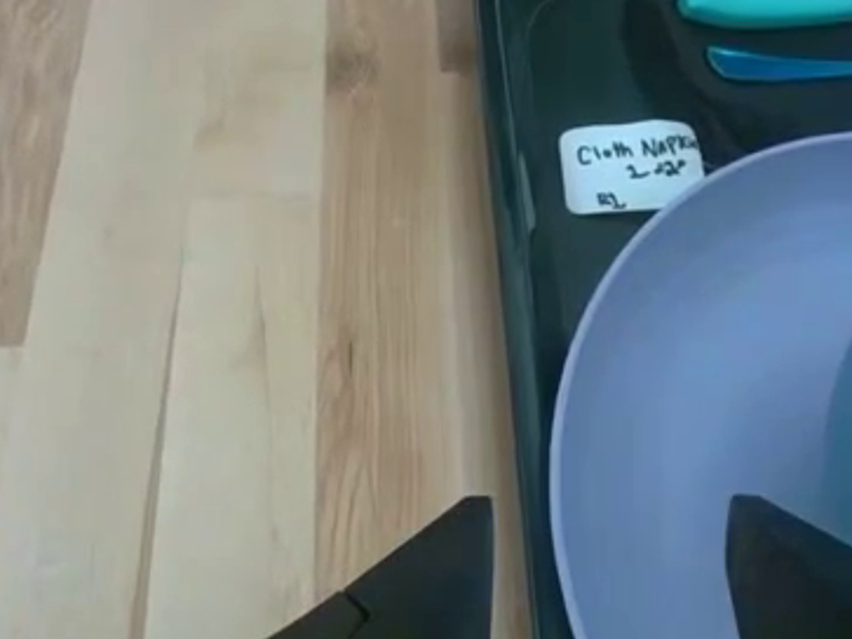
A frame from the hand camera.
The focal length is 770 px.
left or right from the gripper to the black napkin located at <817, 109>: right
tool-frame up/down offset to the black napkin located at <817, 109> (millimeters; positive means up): 55
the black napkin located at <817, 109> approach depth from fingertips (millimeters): 221
